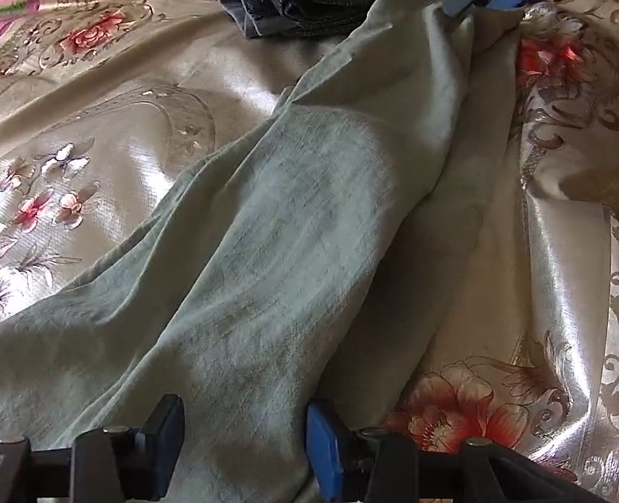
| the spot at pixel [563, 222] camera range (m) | 0.190 |
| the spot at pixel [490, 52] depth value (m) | 0.323 |
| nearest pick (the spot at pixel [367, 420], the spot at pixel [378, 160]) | spot at pixel [367, 420] |
